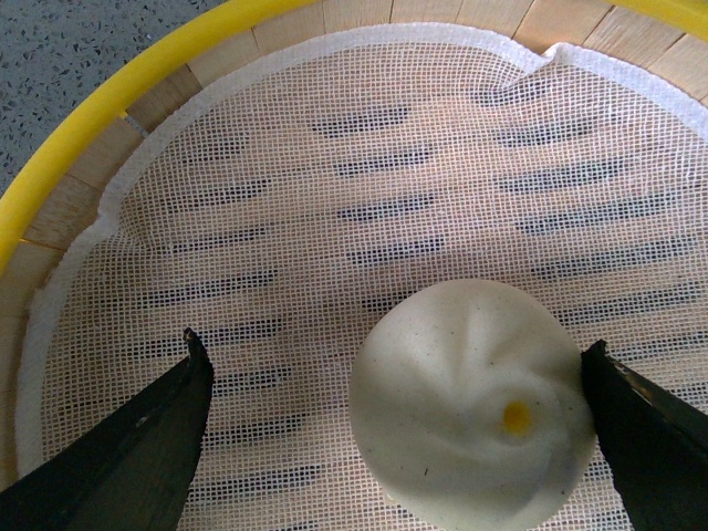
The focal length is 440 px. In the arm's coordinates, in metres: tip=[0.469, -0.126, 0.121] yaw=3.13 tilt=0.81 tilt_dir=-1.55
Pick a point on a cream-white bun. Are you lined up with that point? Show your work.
Cream-white bun: pixel (470, 404)
Where the gripper would land if lowered vertically: (392, 364)
Error right in the image ≈ 0.013 m
Error up in the image ≈ -0.009 m
Image right, in the arm's axes = (cos(yaw), sin(yaw)) = (cos(3.13), sin(3.13)) = (-1.000, 0.012)
Image up, in the arm's axes = (-sin(yaw), cos(yaw)) = (-0.012, -1.000)
Move = error right · image right + error up · image up = 0.013 · (-1.000, 0.012) + (-0.009) · (-0.012, -1.000) = (-0.013, 0.009) m
Goal = tip + move = (0.469, -0.126) + (-0.013, 0.009) = (0.456, -0.117) m
Distance to move = √((-0.013)² + 0.009²) = 0.016 m
Lined up (within 0.02 m)? 0.016 < 0.02, so yes
